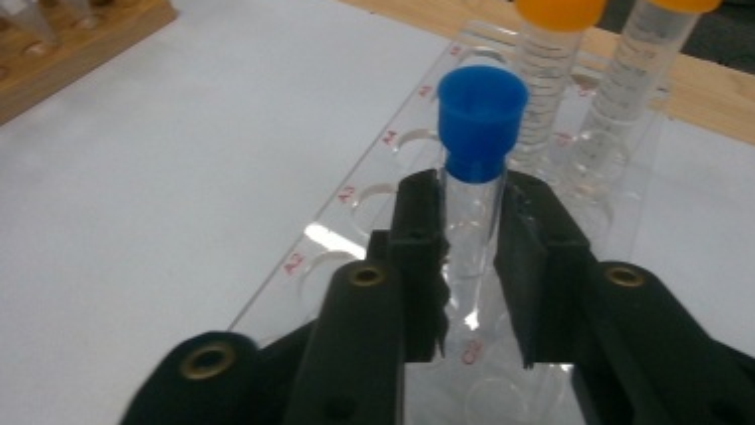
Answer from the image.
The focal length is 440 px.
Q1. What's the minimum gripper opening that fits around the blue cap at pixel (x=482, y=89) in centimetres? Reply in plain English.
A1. Looks like 1.2 centimeters.

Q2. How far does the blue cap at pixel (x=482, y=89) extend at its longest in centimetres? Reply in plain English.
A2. I'd guess 1.9 centimeters.

